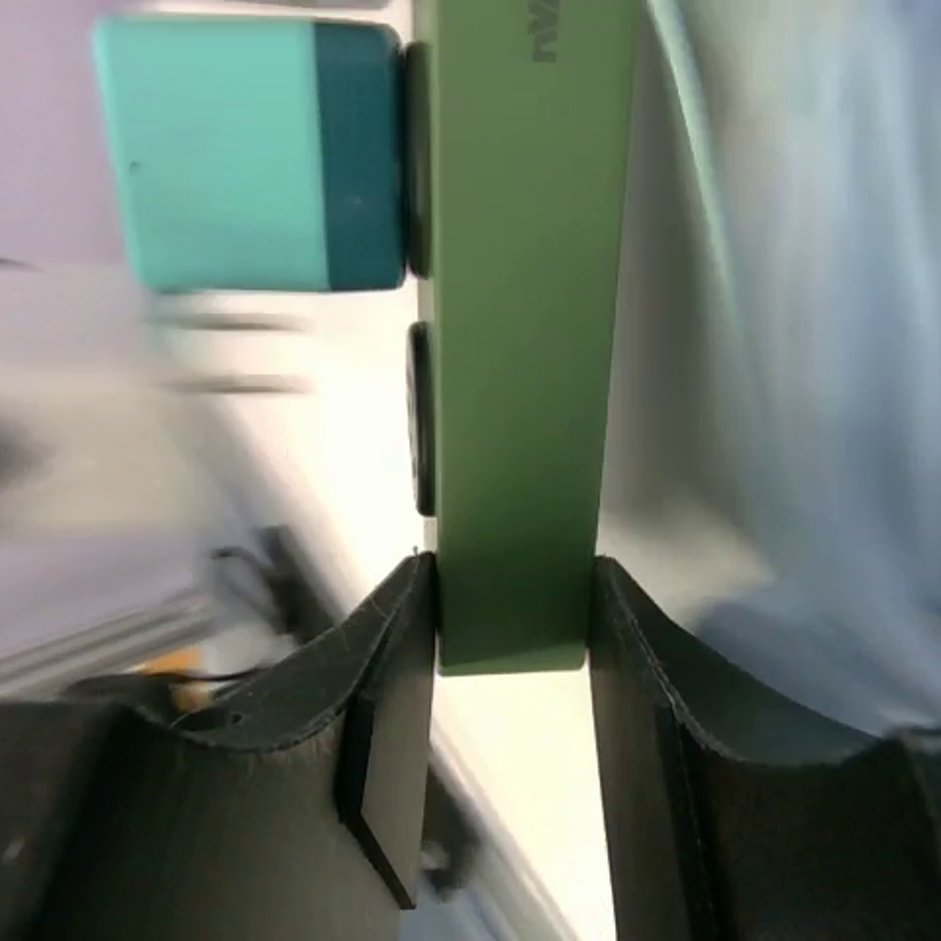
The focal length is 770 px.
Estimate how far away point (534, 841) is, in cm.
28.1
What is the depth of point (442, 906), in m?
0.394
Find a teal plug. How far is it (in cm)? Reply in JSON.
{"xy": [251, 126], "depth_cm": 10.7}
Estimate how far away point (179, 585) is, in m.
0.668
